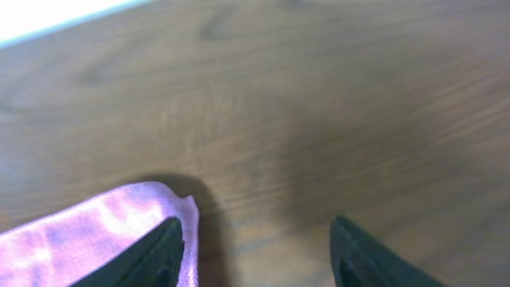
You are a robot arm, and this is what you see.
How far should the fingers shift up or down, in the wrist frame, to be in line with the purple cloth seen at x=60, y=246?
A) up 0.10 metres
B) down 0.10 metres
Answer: B) down 0.10 metres
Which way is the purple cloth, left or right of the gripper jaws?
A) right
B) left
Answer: B) left
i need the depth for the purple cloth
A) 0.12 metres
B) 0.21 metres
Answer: B) 0.21 metres
